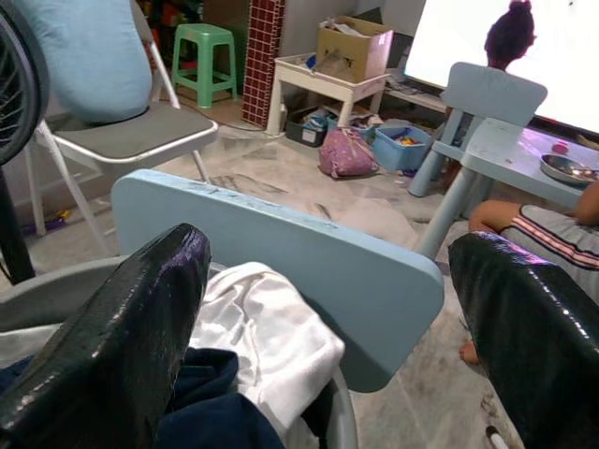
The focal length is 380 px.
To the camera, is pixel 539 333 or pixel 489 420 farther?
pixel 489 420

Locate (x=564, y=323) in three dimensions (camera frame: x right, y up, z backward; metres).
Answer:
(0.045, -0.018, -0.063)

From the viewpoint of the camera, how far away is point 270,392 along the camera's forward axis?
0.28 m

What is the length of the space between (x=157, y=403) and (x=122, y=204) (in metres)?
0.43

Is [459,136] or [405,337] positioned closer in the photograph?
[405,337]

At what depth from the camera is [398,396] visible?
1.00m

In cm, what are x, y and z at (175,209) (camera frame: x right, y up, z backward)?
(-14.3, 1.3, -43.2)

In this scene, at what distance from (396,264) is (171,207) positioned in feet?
0.84

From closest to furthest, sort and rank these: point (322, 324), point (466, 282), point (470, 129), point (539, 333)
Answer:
point (539, 333) < point (466, 282) < point (322, 324) < point (470, 129)

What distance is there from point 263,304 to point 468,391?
3.076ft

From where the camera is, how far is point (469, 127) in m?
1.65

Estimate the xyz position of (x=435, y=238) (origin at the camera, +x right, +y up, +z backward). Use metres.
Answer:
(0.488, -0.065, -1.343)

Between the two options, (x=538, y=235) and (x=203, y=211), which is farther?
(x=538, y=235)

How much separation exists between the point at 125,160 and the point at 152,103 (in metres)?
0.39

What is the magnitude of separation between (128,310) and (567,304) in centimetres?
7.6

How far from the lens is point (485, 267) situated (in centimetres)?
8.6

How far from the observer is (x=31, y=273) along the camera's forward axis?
77.7cm

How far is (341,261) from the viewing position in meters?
0.40

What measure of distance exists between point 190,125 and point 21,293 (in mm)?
864

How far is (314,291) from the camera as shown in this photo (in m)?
0.42

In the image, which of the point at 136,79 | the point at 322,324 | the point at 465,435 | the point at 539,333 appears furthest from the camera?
the point at 136,79

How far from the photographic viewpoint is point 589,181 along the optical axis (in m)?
1.09

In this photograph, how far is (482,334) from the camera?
0.09 meters
